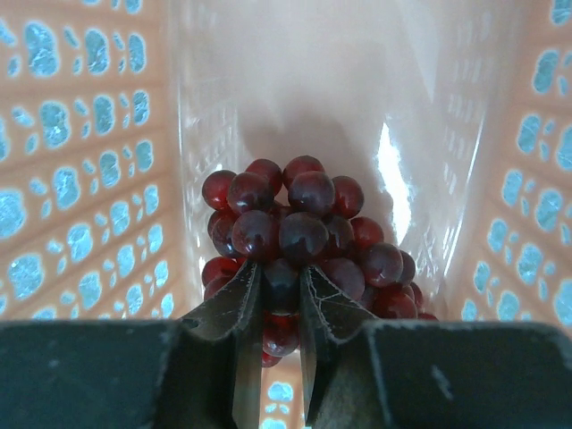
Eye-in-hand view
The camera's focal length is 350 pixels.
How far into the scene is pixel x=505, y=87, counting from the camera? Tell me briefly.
Its depth is about 142 mm.

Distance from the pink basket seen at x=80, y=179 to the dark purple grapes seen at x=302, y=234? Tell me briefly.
~83 mm

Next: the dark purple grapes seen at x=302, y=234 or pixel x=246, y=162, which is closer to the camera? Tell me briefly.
The dark purple grapes seen at x=302, y=234, I think.

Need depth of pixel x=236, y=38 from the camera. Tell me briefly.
Roughly 154 mm from the viewpoint.

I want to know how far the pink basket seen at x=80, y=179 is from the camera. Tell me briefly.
Depth: 125 mm.

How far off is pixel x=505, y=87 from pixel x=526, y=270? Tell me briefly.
About 74 mm.

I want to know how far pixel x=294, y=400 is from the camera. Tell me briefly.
Roughly 210 mm from the viewpoint.

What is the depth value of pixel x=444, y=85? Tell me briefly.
Roughly 148 mm from the viewpoint.

